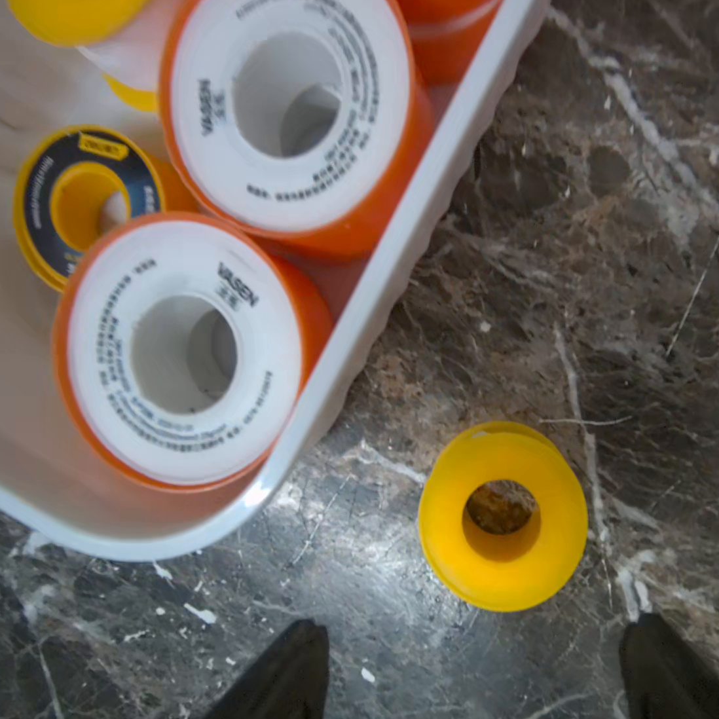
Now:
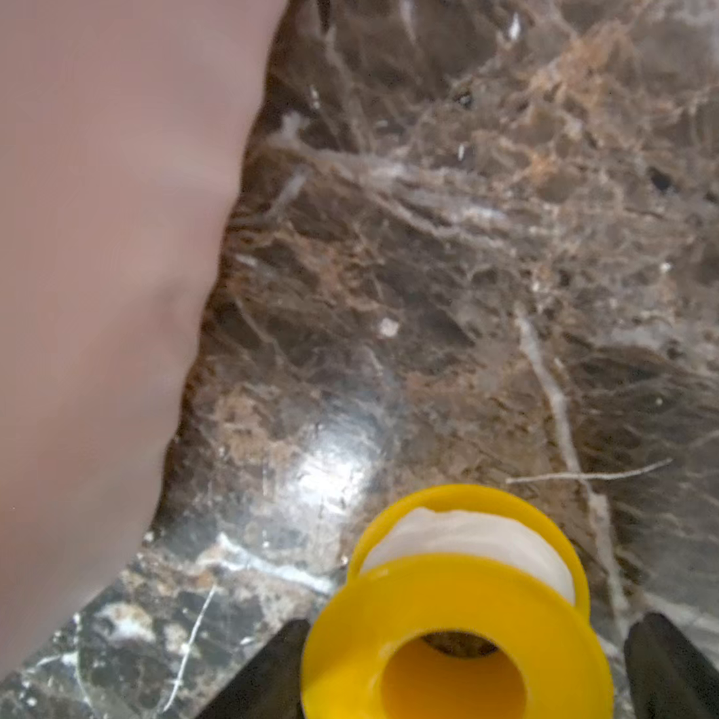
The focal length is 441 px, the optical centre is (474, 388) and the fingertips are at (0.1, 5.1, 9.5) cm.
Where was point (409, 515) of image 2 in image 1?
[479, 432]
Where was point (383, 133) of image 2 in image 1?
[497, 229]
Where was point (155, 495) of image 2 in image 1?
[339, 404]
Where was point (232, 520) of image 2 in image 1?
[372, 431]
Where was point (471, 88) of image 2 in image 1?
[543, 215]
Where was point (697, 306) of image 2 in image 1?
[647, 333]
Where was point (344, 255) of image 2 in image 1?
[467, 285]
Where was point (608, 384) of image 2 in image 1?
[600, 370]
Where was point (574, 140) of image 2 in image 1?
[591, 245]
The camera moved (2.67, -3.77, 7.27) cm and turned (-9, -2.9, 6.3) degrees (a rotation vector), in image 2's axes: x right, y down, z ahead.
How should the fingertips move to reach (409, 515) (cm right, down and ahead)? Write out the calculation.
In image 1: (479, 432)
Lens distortion: small
With the camera's turn undone = (479, 432) rotated by (9, 2.9, -6.3) degrees = (502, 361)
Parallax in y = 361 − 515 = -154 px
Pixels from centre = 361 − 388 = -27 px
Depth = (focal length × move down − pixels from centre × move ahead) / parallax = (441 × (-3.77) − (-27) × 7.27) / (-154) = (-1662.57 − (-196.29)) / (-154) = -1466.28 / (-154) = 9.5 cm
Right of the camera ≈ -1.4 cm
Down from the camera ≈ 2.5 cm
Offset = (right, down, depth) − fingertips = (-1.4, 2.5, 9.5) − (0.1, 5.1, 9.5) = (-1.5, -2.6, 0.0) cm
Would closing now pinch that exact spot? no
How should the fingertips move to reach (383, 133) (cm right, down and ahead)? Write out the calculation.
In image 1: (497, 229)
Lens distortion: small
With the camera's turn undone = (497, 229) rotated by (9, 2.9, -6.3) degrees = (499, 142)
Parallax in x = 499 − 383 = 116 px
Pixels from centre = 499 − 474 = 25 px
Depth = (focal length × move right − pixels from centre × move ahead) / parallax = (441 × 2.67 − 25 × 7.27) / 116 = (1177.47 − 181.75) / 116 = 995.72 / 116 = 8.6 cm
Right of the camera ≈ -1.8 cm
Down from the camera ≈ -4.6 cm
Offset = (right, down, depth) − fingertips = (-1.8, -4.6, 8.6) − (0.1, 5.1, 9.5) = (-1.9, -9.7, -0.9) cm
Would closing now pinch that exact spot? no
